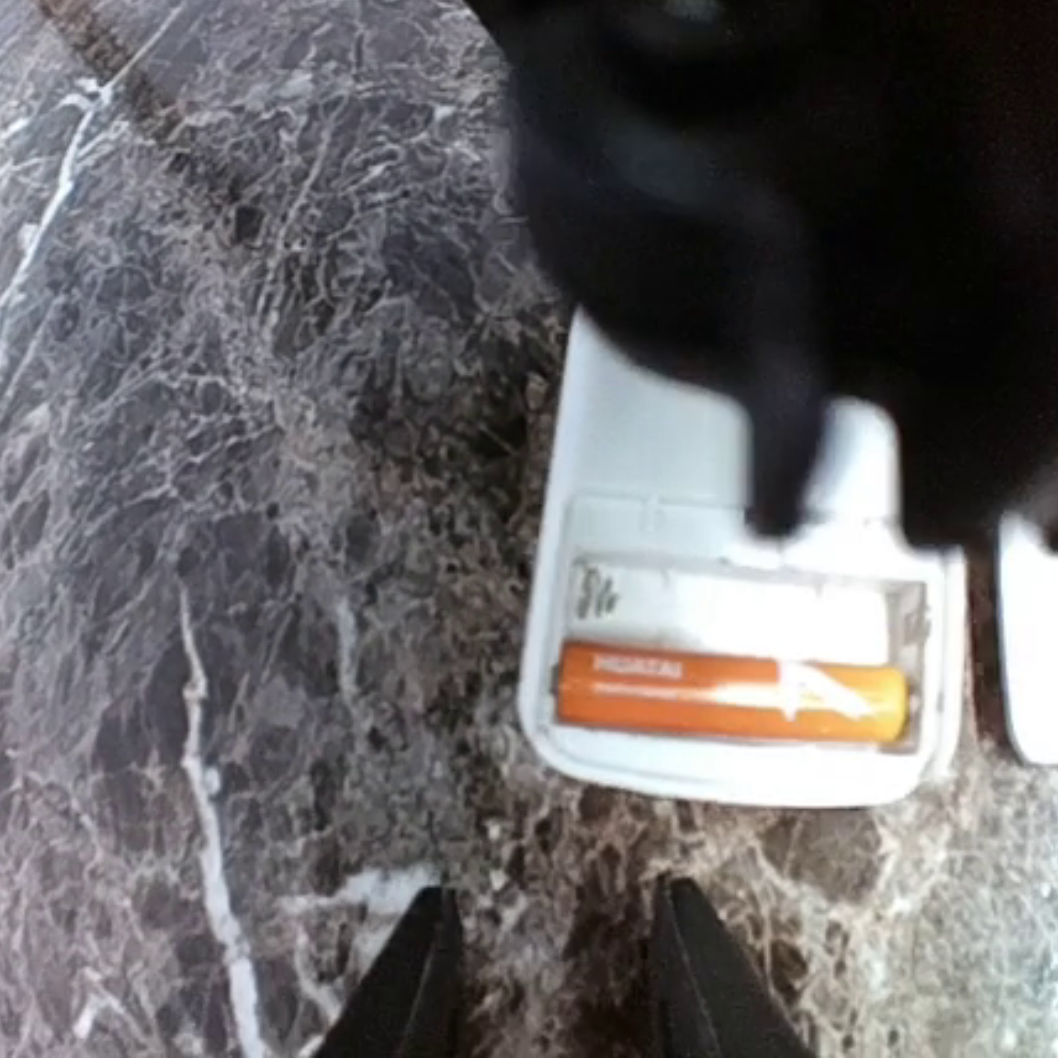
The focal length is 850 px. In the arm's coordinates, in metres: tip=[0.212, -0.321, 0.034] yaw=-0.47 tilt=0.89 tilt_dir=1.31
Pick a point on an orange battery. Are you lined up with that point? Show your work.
Orange battery: pixel (634, 688)
Spot straight below the gripper: (595, 904)
Error right in the image ≈ 0.011 m
Error up in the image ≈ 0.027 m
Image right, in the arm's axes = (cos(yaw), sin(yaw)) = (cos(-0.47), sin(-0.47)) = (0.892, -0.453)
Image up, in the arm's axes = (-sin(yaw), cos(yaw)) = (0.453, 0.892)
Move = error right · image right + error up · image up = 0.011 · (0.892, -0.453) + 0.027 · (0.453, 0.892) = (0.022, 0.019) m
Target = tip + move = (0.212, -0.321) + (0.022, 0.019) = (0.234, -0.302) m
Distance to move = √(0.022² + 0.019²) = 0.029 m
Lined up (within 0.02 m)? 0.029 ≥ 0.02, so no
